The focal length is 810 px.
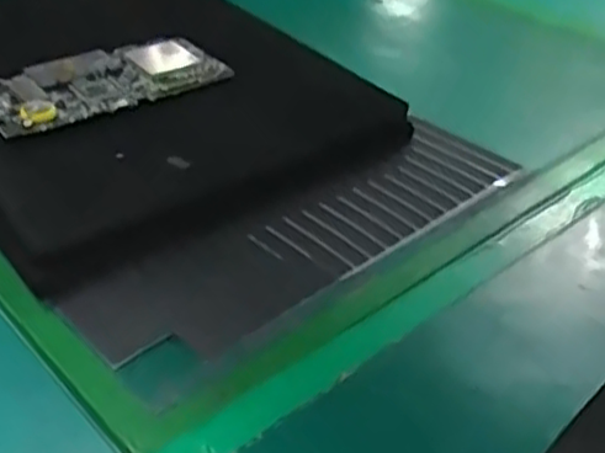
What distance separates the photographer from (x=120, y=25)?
2.233 ft

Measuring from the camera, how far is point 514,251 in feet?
1.372

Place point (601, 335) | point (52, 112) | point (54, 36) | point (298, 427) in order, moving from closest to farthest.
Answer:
point (298, 427)
point (601, 335)
point (52, 112)
point (54, 36)

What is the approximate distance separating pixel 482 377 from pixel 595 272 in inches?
3.95

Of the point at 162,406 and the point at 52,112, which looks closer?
the point at 162,406

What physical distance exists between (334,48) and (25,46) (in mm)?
683

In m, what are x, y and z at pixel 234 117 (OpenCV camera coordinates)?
(-0.038, -0.061, 0.455)

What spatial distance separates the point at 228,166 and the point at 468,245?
0.133m

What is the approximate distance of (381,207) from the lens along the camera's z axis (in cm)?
48.8

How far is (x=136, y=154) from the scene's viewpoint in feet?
1.458

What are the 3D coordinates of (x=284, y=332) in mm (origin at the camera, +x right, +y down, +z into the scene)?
(-9, 50, 376)

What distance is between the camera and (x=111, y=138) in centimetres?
45.6

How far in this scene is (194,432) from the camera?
0.333 metres

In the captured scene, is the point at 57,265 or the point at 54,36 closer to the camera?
the point at 57,265

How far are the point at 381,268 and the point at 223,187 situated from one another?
0.317ft

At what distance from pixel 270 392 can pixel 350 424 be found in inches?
1.44

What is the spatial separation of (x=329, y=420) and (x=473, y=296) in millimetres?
103

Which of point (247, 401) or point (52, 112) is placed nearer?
point (247, 401)

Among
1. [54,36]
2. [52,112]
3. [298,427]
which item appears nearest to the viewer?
[298,427]

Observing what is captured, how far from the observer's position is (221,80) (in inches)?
19.73

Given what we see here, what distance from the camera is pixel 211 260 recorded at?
0.453 metres

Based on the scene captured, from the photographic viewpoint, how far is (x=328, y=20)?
1170 millimetres

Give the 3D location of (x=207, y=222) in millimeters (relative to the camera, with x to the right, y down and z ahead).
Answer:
(-52, -2, 439)
